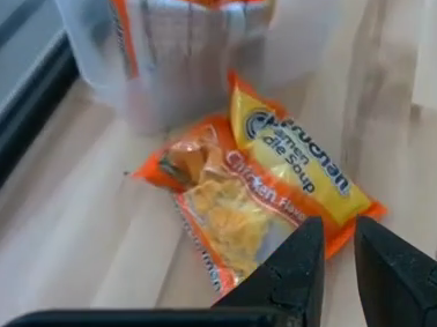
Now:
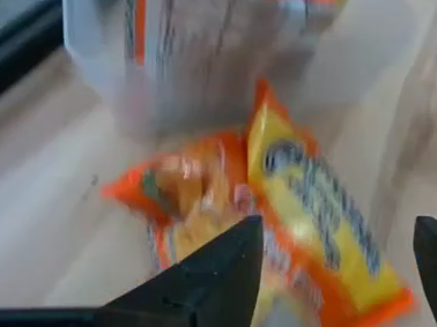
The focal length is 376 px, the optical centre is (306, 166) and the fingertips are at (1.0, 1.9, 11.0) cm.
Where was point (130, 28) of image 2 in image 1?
[124, 55]
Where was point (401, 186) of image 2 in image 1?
[362, 127]
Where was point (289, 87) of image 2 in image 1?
[254, 70]
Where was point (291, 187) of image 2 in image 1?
[268, 145]
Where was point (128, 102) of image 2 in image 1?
[136, 109]
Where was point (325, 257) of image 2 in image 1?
[302, 188]
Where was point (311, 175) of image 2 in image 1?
[281, 133]
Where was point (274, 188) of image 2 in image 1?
[256, 148]
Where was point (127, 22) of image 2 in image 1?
[121, 51]
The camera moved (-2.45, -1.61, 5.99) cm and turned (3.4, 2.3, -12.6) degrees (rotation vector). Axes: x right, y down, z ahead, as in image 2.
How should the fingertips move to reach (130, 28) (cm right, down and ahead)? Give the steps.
Match in image 1: (124, 55)
Lens distortion: small
Without the rotation = (124, 55) rotated by (-3.4, -2.3, 12.6) degrees = (135, 38)
Shift in y = 38 - 28 = 10 px
Pixels from centre = 38 - 166 = -128 px
Depth = (focal length × move down - pixels from centre × move ahead) / shift = (376 × (-1.61) - (-128) × 5.99) / 10 = (-605.36 - (-766.72)) / 10 = 161.36 / 10 = 16.1 cm
Right of the camera = (x - centre x) × depth / focal length = (130 - 306) × 16.1 / 376 = -7.5 cm
Down from the camera = (y - centre y) × depth / focal length = (28 - 166) × 16.1 / 376 = -5.9 cm
From the fingertips = (right, down, depth) - fingertips = (-7.5, -5.9, 16.1) - (1.0, 1.9, 11.0) = (-8.5, -7.8, 5.1) cm
Between the fingers? no
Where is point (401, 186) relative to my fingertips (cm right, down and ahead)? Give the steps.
Match in image 1: (362, 127)
Lens distortion: small
Without the rotation = (362, 127) rotated by (-3.4, -2.3, 12.6) degrees = (351, 161)
Shift in x = 351 - 401 = -50 px
Pixels from centre = 351 - 306 = 45 px
Depth = (focal length × move right - pixels from centre × move ahead) / shift = (376 × (-2.45) - 45 × 5.99) / (-50) = (-921.2 - 269.55) / (-50) = -1190.75 / (-50) = 23.8 cm
Right of the camera = (x - centre x) × depth / focal length = (401 - 306) × 23.8 / 376 = 6.0 cm
Down from the camera = (y - centre y) × depth / focal length = (186 - 166) × 23.8 / 376 = 1.3 cm
From the fingertips = (right, down, depth) - fingertips = (6.0, 1.3, 23.8) - (1.0, 1.9, 11.0) = (5.0, -0.6, 12.8) cm
Between the fingers? no
